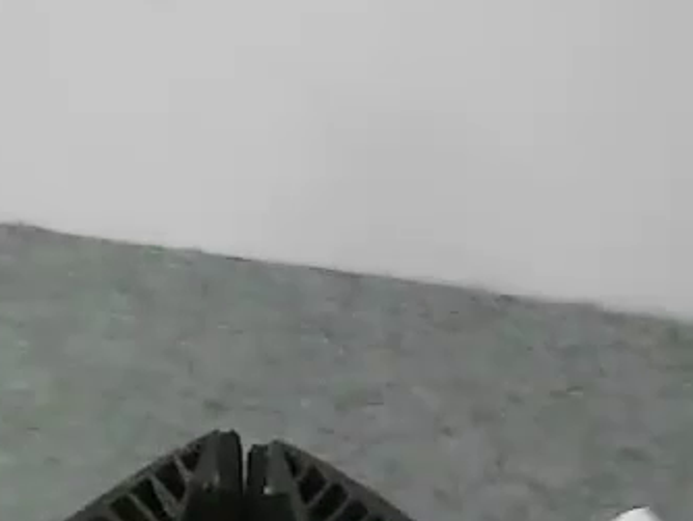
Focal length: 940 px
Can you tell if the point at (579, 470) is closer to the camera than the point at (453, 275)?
Yes.
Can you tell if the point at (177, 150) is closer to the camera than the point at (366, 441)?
No.
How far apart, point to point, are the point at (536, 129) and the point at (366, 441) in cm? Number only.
16.5
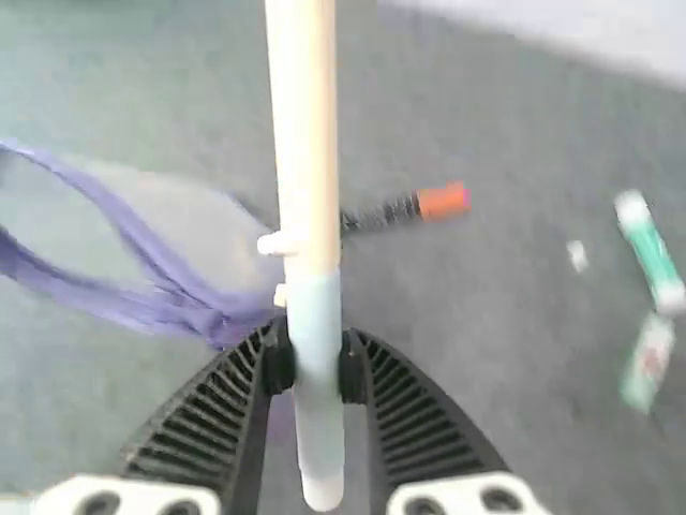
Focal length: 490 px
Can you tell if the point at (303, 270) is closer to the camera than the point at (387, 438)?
No.
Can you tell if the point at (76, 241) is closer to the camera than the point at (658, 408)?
No.
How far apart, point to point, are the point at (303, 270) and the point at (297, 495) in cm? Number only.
24.9
